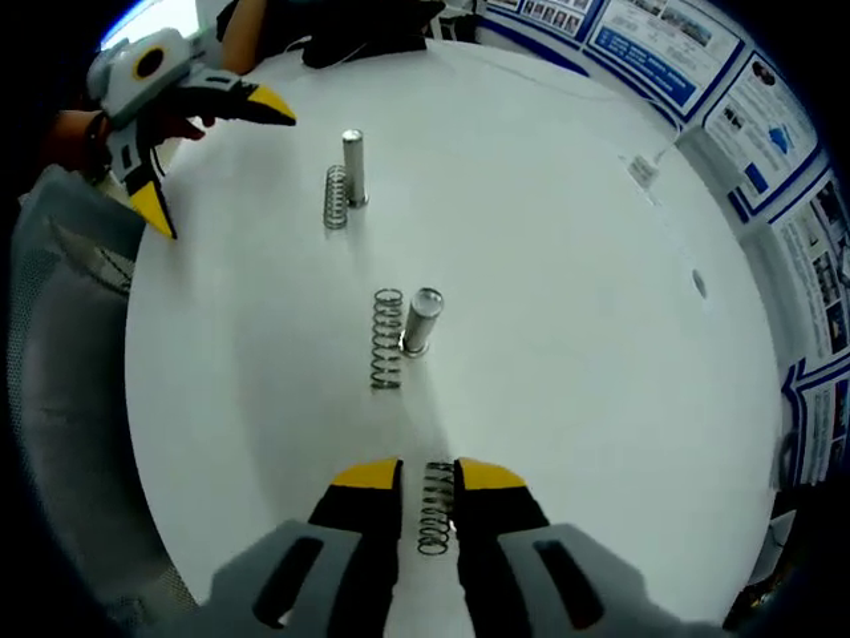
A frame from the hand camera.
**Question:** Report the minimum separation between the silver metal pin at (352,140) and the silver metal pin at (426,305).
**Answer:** 3.9 in

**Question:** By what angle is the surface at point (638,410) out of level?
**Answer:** 0°

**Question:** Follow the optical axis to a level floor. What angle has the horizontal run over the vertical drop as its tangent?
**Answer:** 22°

